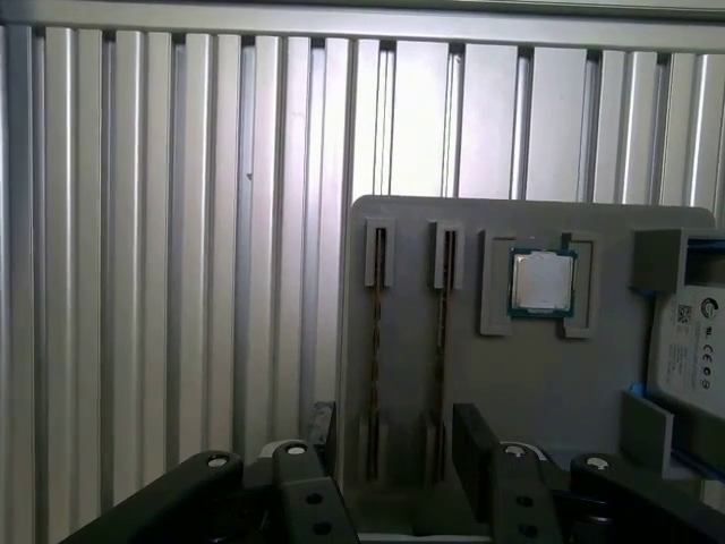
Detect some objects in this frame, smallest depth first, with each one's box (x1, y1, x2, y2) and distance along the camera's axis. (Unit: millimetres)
computer processor chip: [509, 248, 577, 318]; 241 mm
gray plastic tray: [341, 197, 714, 512]; 256 mm

